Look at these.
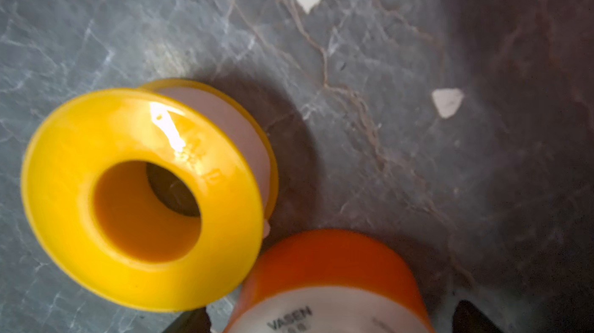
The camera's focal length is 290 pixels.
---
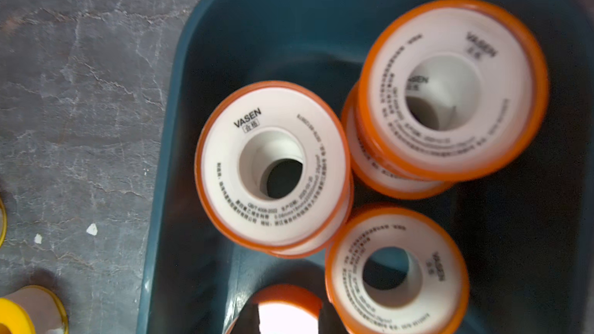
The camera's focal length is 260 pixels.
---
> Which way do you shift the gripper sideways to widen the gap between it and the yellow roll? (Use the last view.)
right
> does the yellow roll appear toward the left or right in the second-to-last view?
left
